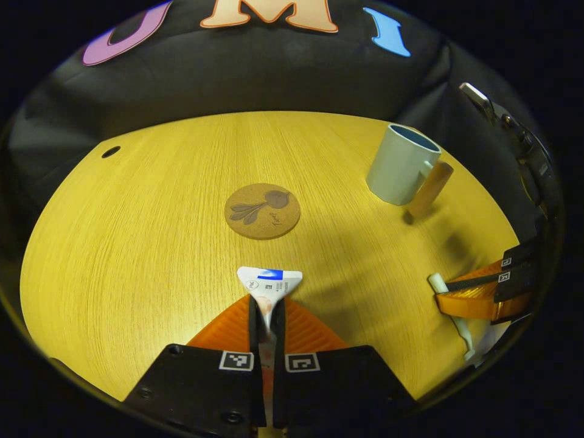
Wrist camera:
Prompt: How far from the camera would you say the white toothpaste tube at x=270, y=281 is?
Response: 14.4cm

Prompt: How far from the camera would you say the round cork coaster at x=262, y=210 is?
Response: 22.8cm

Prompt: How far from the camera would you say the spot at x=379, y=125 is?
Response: 53.9cm

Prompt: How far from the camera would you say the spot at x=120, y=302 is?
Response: 12.6cm

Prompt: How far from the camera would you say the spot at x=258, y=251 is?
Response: 19.4cm

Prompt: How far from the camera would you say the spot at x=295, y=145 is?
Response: 36.0cm

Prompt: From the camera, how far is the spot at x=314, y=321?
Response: 10.8cm

